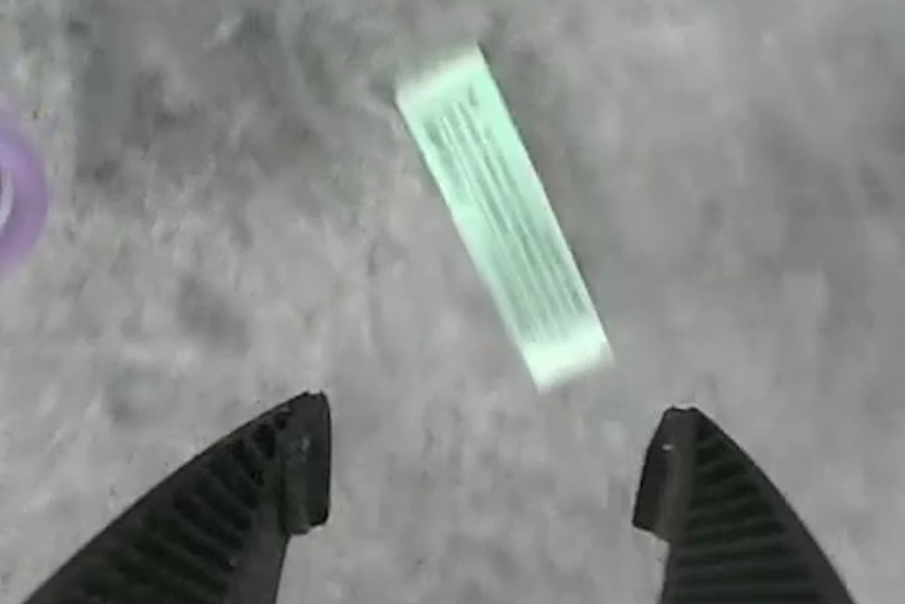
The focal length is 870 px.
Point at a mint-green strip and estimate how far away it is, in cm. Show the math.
Pixel: (504, 220)
Opposite edges: (435, 68), (574, 376)
Size in pixels = √((574 − 435)² + (376 − 68)²) = 338 px
Actual size ≈ 6.8 cm
Distance = focal length × actual size ÷ size in pixels = 870 × 6.8 ÷ 338 = 17.5 cm
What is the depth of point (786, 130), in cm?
15.7
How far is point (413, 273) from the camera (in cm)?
16.9
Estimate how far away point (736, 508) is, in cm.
10.5
